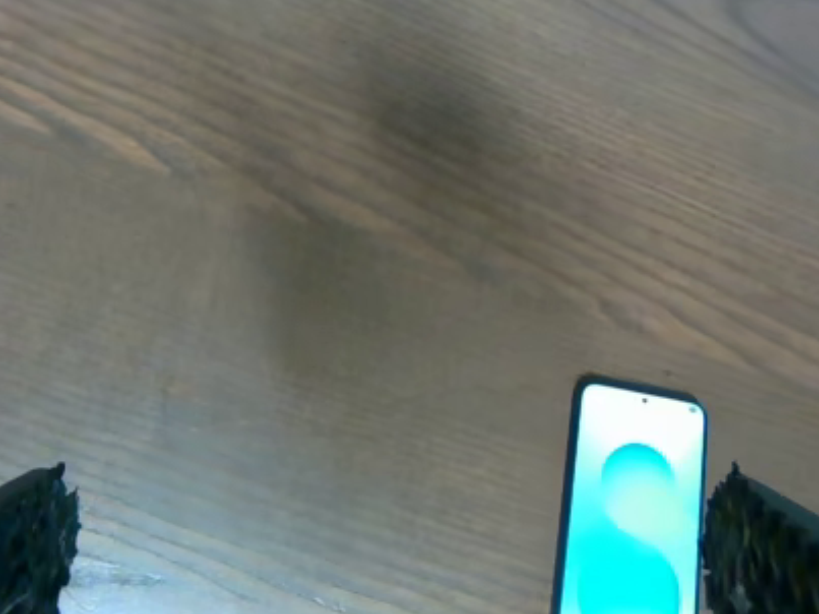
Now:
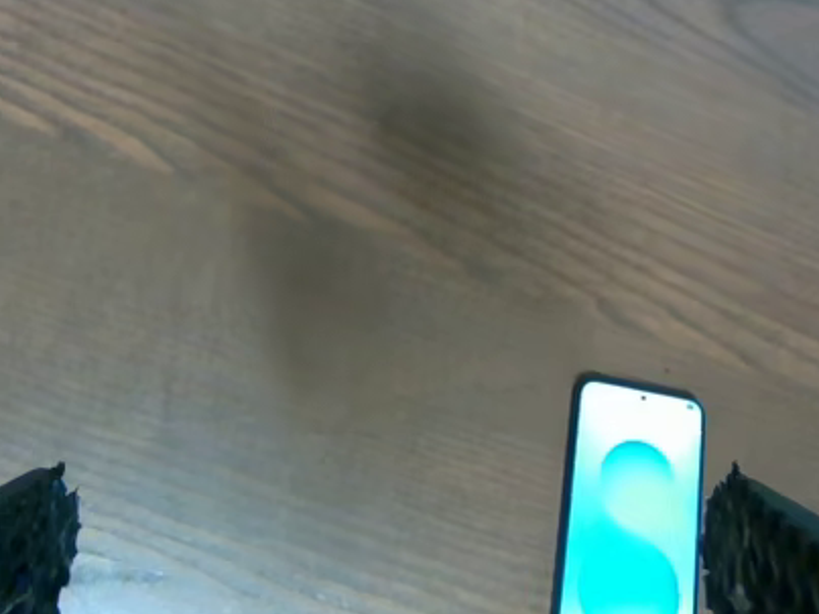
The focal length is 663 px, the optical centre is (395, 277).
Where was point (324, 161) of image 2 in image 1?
[322, 161]
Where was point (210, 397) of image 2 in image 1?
[207, 400]
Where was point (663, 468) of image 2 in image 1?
[664, 471]
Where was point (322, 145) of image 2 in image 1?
[320, 144]
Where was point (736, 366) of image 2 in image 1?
[739, 368]
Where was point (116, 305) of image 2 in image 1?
[113, 307]
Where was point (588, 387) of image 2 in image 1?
[589, 389]
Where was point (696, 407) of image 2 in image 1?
[698, 410]
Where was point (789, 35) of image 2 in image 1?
[795, 31]
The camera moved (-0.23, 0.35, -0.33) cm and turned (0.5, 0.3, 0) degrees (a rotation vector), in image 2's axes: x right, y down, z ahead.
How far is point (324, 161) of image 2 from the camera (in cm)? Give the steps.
Match in image 1: (322, 161)
Lens distortion: small
Without the rotation = (322, 161) rotated by (-0.5, -0.3, 0) degrees = (319, 167)
Disparity in y = 167 - 161 = 6 px, too small to triangulate
Depth ≈ 35.6 cm
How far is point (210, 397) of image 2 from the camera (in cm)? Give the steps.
Match in image 1: (207, 400)
Lens distortion: small
Without the rotation = (207, 400) rotated by (-0.5, -0.3, 0) degrees = (203, 406)
Disparity in y = 406 - 397 = 9 px, too small to triangulate
Depth ≈ 31.4 cm
